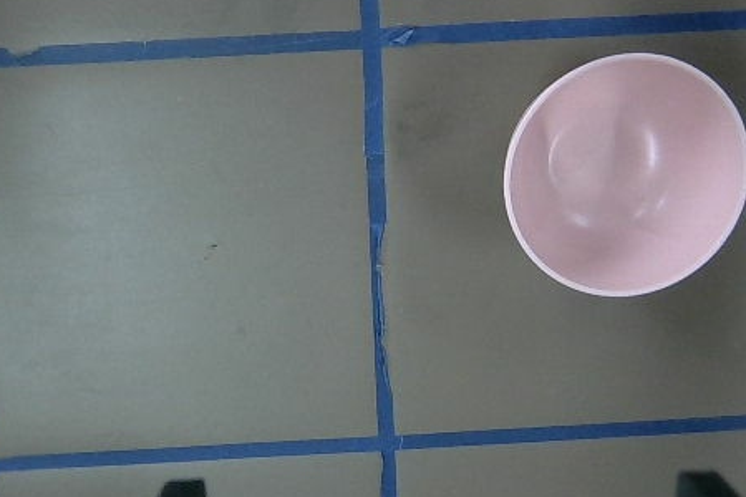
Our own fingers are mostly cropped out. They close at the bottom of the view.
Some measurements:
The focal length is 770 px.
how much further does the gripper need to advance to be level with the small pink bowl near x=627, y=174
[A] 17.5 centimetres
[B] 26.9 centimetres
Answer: [B]
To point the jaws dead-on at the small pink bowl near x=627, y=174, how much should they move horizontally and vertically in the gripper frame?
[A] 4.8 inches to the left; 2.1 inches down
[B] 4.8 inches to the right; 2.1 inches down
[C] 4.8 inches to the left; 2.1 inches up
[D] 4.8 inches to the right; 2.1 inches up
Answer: [D]
